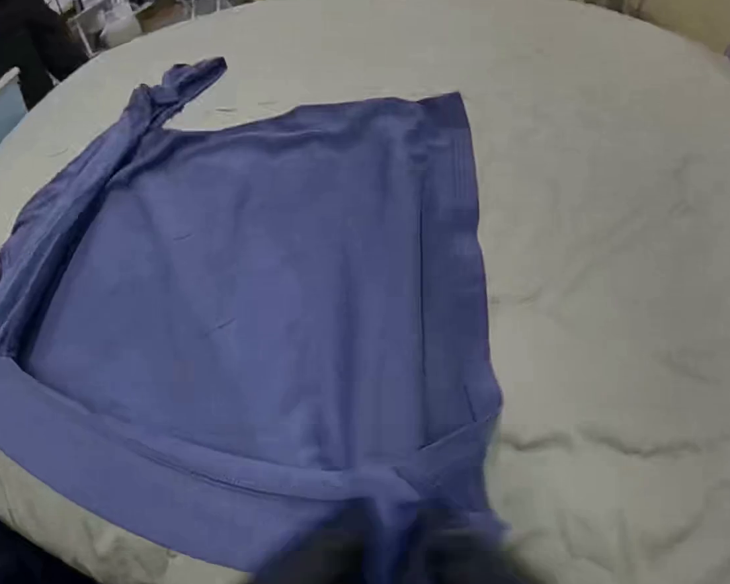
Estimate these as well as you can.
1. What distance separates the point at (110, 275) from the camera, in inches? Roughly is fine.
10 in, roughly.
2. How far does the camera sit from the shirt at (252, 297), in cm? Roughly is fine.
Depth: 23 cm.
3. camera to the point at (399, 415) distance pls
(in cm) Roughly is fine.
Looks like 18 cm.
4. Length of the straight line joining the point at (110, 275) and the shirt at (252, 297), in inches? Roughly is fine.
Straight line: 6 in.
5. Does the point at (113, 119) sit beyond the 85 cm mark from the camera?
No.
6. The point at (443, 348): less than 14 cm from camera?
No.
